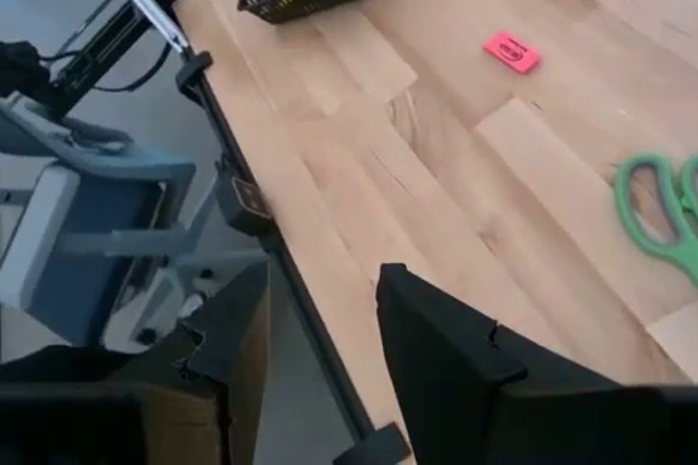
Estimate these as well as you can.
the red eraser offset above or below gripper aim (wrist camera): 33 mm up
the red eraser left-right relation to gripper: right
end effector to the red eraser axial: 340 mm
